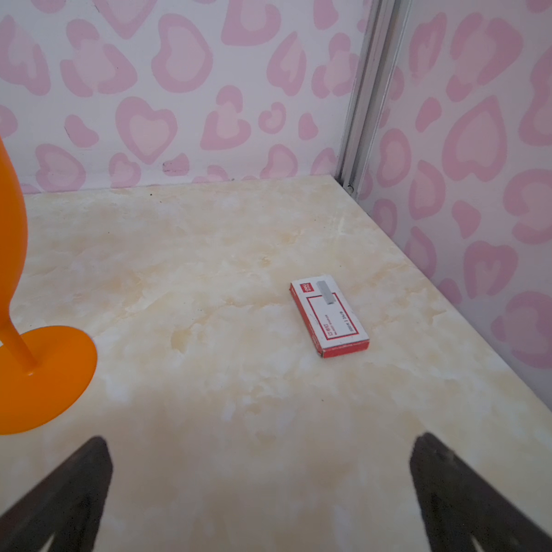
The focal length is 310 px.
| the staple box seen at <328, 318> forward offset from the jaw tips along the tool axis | 145 mm |
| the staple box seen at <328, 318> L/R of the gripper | Right |
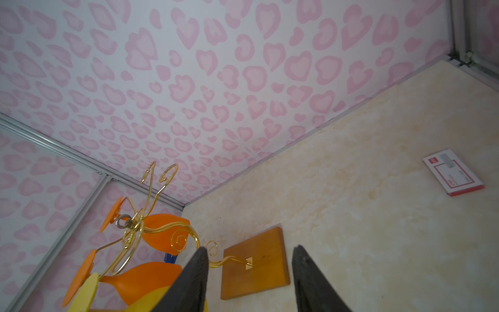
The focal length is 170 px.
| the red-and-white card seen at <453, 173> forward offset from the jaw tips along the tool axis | 185 mm |
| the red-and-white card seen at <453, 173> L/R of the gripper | Right |
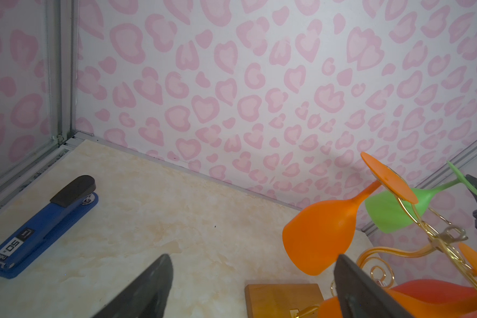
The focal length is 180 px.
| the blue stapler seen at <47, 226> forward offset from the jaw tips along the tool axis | 137 mm |
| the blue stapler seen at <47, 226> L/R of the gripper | Left |
